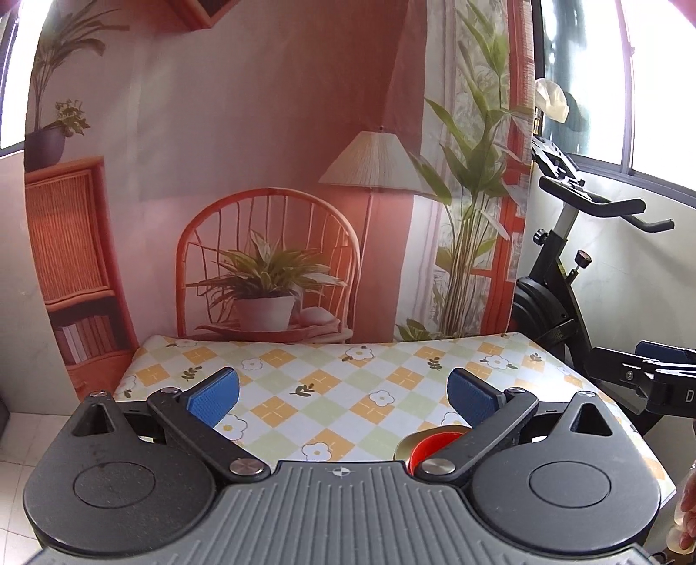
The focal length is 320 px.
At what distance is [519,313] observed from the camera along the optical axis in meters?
0.990

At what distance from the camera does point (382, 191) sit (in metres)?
0.681

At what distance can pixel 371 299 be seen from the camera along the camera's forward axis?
2.647 feet

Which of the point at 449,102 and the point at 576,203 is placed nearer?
the point at 576,203

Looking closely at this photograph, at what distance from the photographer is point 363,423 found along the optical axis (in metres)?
0.487

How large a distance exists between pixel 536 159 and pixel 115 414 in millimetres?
1030

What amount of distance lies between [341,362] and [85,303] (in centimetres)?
58.5

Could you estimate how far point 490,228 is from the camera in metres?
0.808

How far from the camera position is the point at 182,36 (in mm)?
405

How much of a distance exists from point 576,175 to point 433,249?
0.587 m

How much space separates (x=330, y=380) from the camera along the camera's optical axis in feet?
1.902

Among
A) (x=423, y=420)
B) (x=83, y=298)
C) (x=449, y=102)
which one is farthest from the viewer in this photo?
(x=449, y=102)

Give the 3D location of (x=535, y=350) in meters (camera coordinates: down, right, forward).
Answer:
(0.142, 0.481, 0.698)

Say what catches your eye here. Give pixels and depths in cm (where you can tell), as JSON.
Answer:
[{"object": "red bowl", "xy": [435, 443]}, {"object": "exercise bike", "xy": [561, 270], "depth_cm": 83.5}, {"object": "checkered tablecloth", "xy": [305, 374], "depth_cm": 59.3}, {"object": "pale greenish plate", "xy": [407, 446]}]

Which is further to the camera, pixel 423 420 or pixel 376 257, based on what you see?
pixel 376 257

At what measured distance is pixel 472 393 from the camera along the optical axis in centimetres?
11.7

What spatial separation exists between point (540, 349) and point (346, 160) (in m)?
0.656

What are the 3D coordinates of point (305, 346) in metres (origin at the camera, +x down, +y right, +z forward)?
(0.112, -0.077, 0.685)
